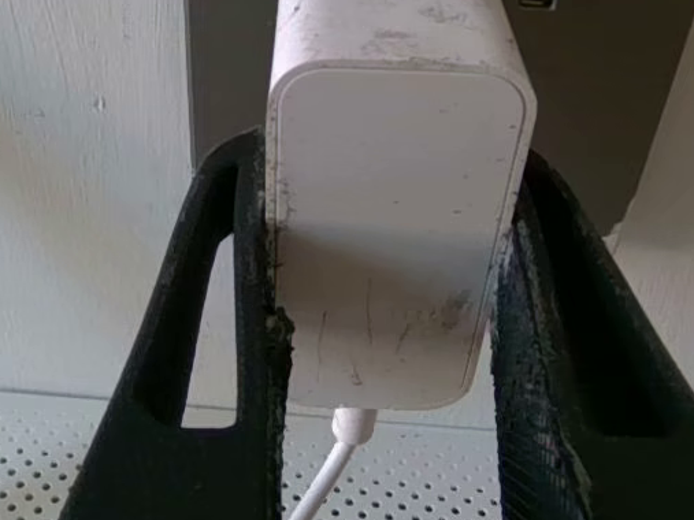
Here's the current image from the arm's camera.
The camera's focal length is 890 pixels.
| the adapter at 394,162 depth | 10.2 centimeters |
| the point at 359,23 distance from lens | 10.0 centimeters |
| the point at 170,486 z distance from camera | 7.7 centimeters |
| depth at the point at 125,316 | 20.2 centimeters |
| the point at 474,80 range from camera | 9.5 centimeters |
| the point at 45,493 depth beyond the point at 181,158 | 3.3 centimeters |
